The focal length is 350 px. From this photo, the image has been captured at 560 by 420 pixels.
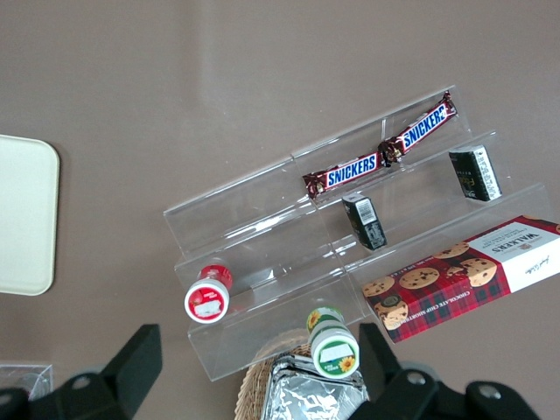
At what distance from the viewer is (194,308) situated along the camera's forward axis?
15.47 inches

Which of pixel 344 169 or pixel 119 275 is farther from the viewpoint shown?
pixel 119 275

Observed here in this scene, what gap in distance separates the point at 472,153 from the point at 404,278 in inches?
7.45

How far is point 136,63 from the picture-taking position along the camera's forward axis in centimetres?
53.5

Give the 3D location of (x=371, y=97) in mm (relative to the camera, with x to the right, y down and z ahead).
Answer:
(139, -178, 561)

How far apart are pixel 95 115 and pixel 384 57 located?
18.16 inches

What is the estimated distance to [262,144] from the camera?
560mm

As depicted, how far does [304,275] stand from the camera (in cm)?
57.6

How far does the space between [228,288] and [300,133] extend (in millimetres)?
270

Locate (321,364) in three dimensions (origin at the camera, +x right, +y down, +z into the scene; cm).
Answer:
(3.6, 15.5, 34.4)

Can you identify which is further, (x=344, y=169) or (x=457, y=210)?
(x=457, y=210)

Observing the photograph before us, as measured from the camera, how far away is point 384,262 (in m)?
0.450

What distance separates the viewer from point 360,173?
1.659 feet

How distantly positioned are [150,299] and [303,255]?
26.5 cm

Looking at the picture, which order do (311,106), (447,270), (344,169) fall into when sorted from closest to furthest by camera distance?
1. (447,270)
2. (344,169)
3. (311,106)

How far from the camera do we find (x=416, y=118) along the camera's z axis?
54.7 centimetres

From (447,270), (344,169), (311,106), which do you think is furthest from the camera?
(311,106)

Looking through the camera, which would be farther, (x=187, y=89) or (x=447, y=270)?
(x=187, y=89)

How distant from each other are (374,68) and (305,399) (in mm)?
525

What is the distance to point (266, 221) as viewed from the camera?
0.572m

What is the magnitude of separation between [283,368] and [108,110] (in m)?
0.475

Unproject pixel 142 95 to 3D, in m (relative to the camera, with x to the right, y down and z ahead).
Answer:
(-0.222, -0.173, 0.541)

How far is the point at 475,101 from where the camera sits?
0.571m
